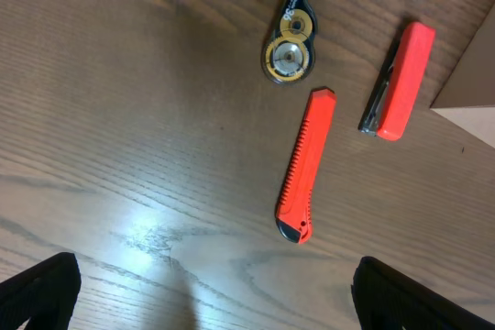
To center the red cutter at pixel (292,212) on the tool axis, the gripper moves 7.5cm right and 9.2cm down.
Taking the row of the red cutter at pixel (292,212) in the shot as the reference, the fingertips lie below it.
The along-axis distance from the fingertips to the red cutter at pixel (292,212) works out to 16.4cm.
